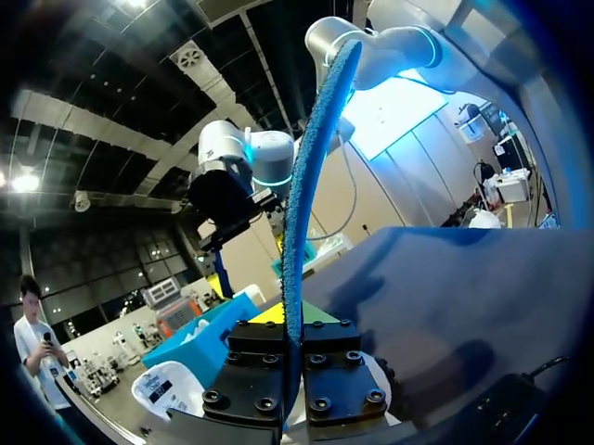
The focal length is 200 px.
### Find the depth of point (309, 356).
[1] 0.09m
[2] 0.07m
2

### Find the depth of point (372, 150).
[1] 0.91m
[2] 1.69m
[3] 3.15m
[4] 0.49m
2

### Find the depth of point (273, 123).
[1] 5.95m
[2] 41.44m
[3] 21.70m
[4] 11.36m
1

### Find the depth of point (142, 312).
[1] 5.15m
[2] 2.61m
1

### Find the depth of point (286, 162).
[1] 0.68m
[2] 0.22m
[3] 0.38m
3

### Find the depth of point (184, 90).
[1] 5.48m
[2] 9.72m
[3] 1.74m
[4] 3.09m
4

